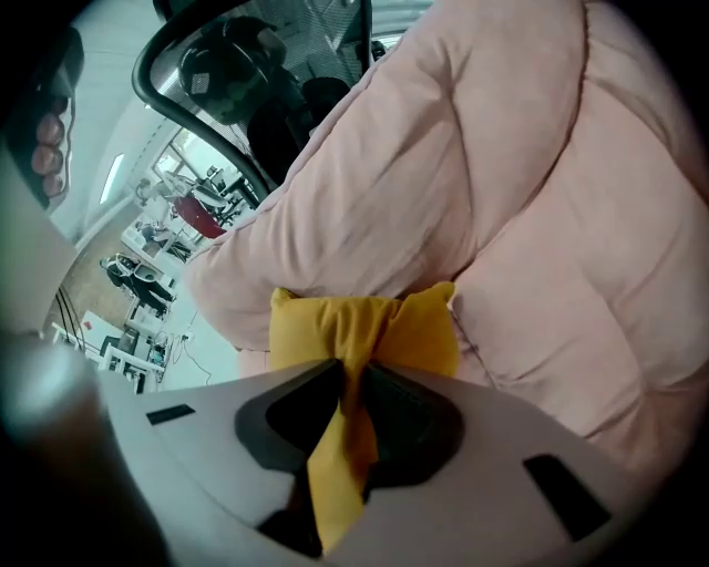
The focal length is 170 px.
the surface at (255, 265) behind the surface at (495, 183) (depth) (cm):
5.1
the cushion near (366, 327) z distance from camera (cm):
10.2
